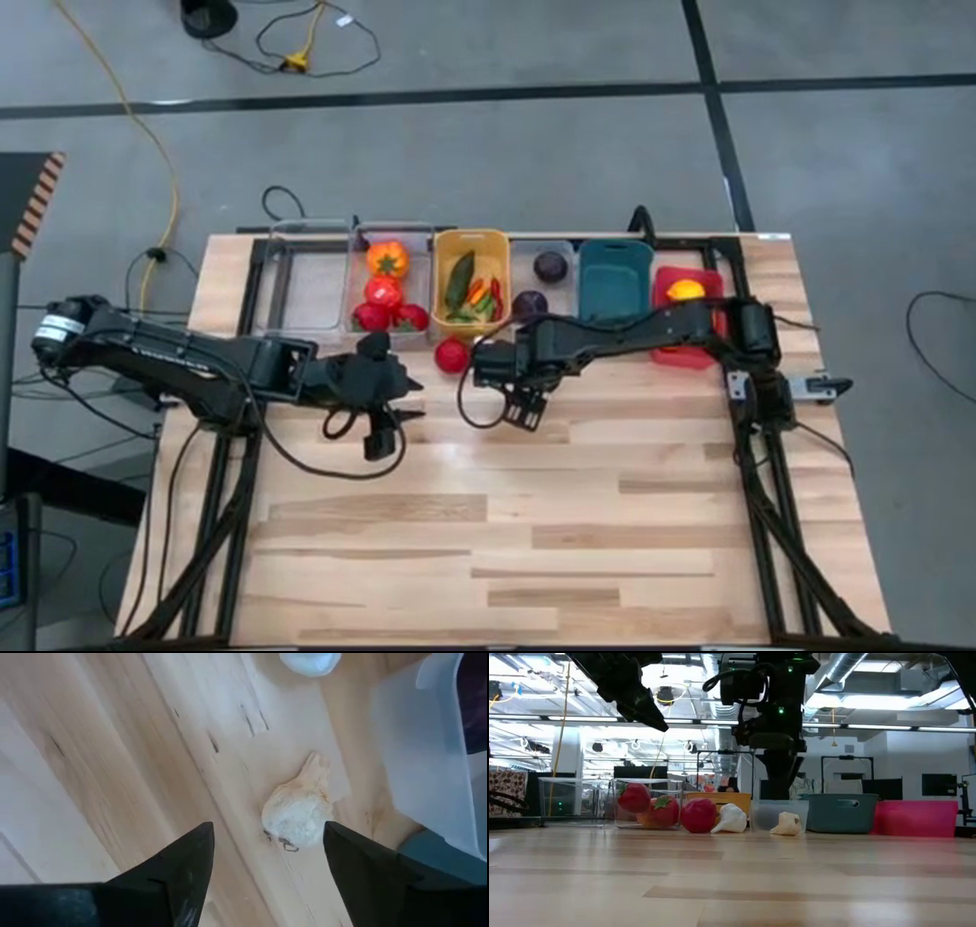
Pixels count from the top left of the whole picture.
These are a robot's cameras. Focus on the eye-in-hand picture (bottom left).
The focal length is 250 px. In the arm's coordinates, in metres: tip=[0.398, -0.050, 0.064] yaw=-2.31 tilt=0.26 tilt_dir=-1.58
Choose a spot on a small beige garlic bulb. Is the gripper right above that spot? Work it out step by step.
Small beige garlic bulb: at (297, 814)
Where the gripper would land: (244, 800)
Error right in the image ≈ 0.025 m
Error up in the image ≈ 0.000 m
Image right, in the arm's axes = (cos(yaw), sin(yaw)) = (cos(-2.31), sin(-2.31)) = (-0.674, -0.739)
Image up, in the arm's axes = (-sin(yaw), cos(yaw)) = (0.739, -0.674)
Move = error right × image right + error up × image up = 0.025 × (-0.674, -0.739) + 0.000 × (0.739, -0.674) = (-0.017, -0.018) m
Target = tip + move = (0.398, -0.050) + (-0.017, -0.018) = (0.381, -0.068) m
Length of the move = √((-0.017)² + (-0.018)²) = 0.025 m
Lined up (within 0.02 m)? 0.025 ≥ 0.02, so no
